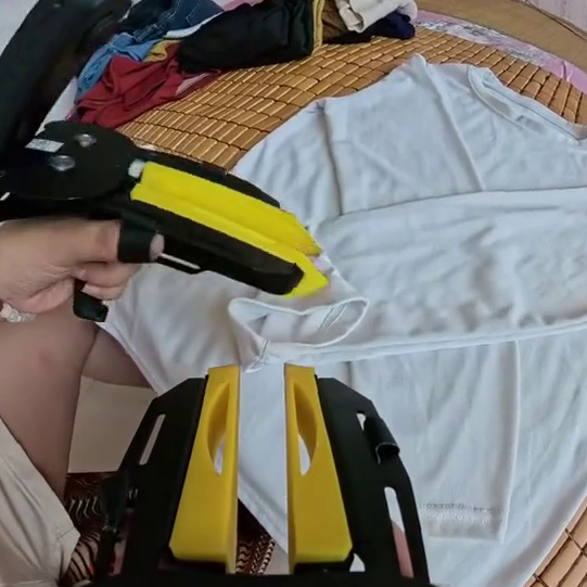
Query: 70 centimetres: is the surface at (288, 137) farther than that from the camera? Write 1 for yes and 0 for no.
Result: 0
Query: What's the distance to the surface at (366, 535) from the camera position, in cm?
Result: 5.1 centimetres
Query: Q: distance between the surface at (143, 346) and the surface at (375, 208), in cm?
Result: 26.4 centimetres
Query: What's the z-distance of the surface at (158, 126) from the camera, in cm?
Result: 49.0 centimetres
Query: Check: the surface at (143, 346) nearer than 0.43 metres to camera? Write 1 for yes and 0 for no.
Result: 1
